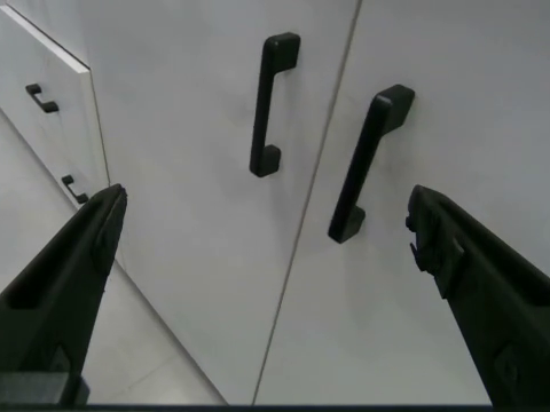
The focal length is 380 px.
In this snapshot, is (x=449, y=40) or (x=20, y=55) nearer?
(x=449, y=40)

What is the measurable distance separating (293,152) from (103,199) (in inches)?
7.16

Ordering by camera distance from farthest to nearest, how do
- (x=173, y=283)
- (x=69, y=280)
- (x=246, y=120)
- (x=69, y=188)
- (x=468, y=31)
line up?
(x=69, y=188)
(x=173, y=283)
(x=246, y=120)
(x=468, y=31)
(x=69, y=280)

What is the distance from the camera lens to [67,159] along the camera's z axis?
2.451 feet

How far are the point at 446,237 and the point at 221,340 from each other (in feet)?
1.617

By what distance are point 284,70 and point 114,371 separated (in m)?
0.676

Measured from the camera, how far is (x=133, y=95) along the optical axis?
0.426 meters

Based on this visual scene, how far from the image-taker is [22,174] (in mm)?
1044

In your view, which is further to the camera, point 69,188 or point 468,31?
point 69,188

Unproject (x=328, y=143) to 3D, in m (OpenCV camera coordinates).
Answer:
(0.034, -0.041, 0.247)

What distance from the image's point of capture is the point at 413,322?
0.258m

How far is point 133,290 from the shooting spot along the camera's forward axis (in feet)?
2.654

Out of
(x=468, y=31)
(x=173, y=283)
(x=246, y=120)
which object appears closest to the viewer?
(x=468, y=31)

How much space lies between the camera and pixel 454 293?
0.101m

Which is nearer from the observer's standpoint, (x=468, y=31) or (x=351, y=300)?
(x=468, y=31)

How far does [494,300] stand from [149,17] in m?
0.358

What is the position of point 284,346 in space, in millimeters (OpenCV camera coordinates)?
(9, 153, 405)

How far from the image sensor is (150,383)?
67.2 cm

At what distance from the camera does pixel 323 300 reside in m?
0.321

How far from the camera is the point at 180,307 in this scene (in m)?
0.621

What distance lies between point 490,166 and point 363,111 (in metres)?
0.072

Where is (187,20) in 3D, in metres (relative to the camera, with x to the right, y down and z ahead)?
(-0.072, -0.152, 0.296)

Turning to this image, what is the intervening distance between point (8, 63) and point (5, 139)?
0.470m
